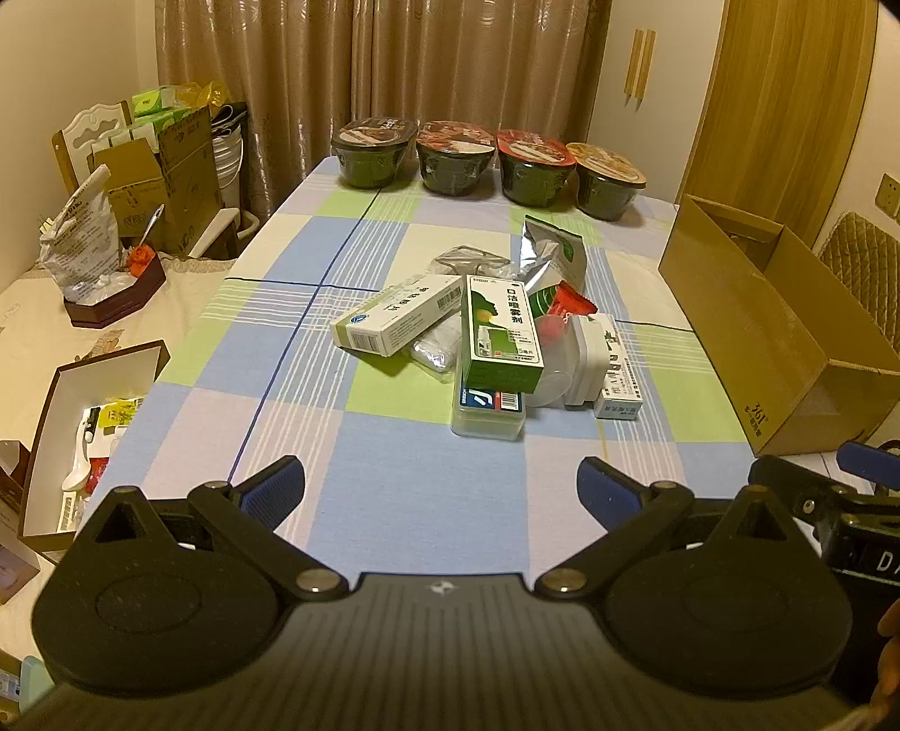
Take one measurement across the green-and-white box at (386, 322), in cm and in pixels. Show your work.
Actual size ≈ 13.3 cm
Endpoints: (345, 348), (462, 277)
Size in the image = √((462 − 345)² + (348 − 277)²) = 137 px
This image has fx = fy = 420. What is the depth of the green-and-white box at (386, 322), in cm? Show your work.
Depth = focal length × actual size ÷ size in the image = 420 × 13.3 ÷ 137 = 40.8 cm
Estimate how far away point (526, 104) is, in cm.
138.2
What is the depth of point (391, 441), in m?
0.320
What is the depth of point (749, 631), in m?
0.038
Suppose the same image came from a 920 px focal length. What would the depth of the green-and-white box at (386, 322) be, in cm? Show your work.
Depth = focal length × actual size ÷ size in the image = 920 × 13.3 ÷ 137 = 89.3 cm
